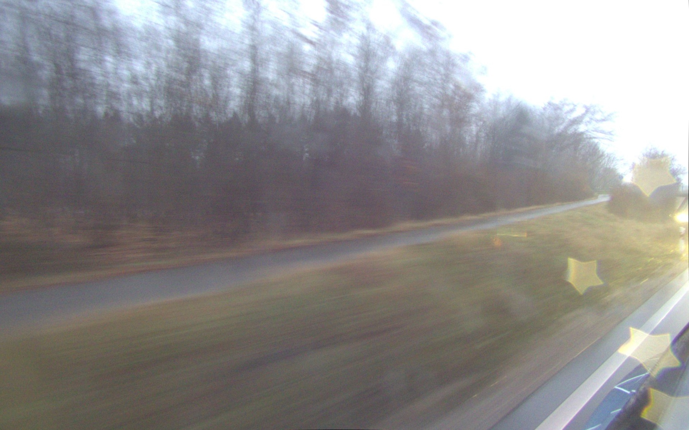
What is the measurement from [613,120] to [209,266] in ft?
127

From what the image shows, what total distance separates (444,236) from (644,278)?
5.01 metres

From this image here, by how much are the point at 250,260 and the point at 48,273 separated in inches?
118

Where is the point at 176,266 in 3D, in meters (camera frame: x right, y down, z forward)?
(-2.58, 0.84, 5.61)

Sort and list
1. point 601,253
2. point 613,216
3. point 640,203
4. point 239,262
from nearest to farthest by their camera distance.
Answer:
point 239,262, point 601,253, point 613,216, point 640,203

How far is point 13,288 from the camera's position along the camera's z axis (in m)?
4.30

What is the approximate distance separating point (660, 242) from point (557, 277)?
14016mm

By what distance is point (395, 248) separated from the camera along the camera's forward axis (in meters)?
6.47

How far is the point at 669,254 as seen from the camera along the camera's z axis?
13101 mm

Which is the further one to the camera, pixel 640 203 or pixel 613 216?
pixel 640 203

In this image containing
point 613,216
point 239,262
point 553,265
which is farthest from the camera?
point 613,216

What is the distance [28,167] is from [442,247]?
30.4 m

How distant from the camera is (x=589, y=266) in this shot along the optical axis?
888cm

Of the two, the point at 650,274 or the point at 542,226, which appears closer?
the point at 650,274

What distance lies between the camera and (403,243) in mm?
7284

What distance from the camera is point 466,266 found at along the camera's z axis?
6.73 meters

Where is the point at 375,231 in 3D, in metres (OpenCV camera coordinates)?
(0.99, 0.56, 9.93)

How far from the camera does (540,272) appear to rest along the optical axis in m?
7.59

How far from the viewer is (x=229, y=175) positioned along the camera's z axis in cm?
805

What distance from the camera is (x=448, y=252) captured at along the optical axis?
7.02 metres

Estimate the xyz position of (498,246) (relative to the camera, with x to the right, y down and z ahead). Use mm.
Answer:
(3924, 853, 8802)

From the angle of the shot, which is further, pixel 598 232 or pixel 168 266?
pixel 598 232

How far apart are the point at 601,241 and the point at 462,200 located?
5604 millimetres
